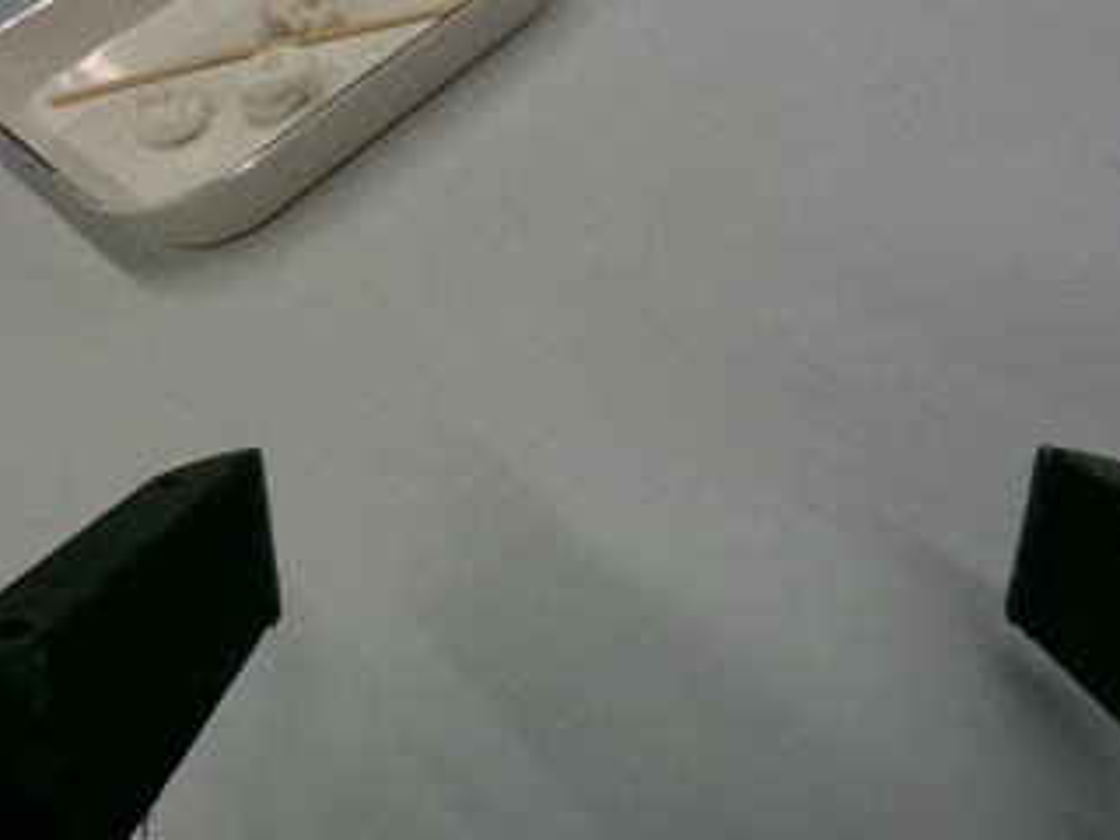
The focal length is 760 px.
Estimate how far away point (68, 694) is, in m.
0.06
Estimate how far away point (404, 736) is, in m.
0.11
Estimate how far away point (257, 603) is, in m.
0.08
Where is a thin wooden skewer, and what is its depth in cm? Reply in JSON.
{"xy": [78, 96], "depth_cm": 24.0}
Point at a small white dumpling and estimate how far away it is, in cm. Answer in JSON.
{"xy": [278, 82], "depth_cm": 20.0}
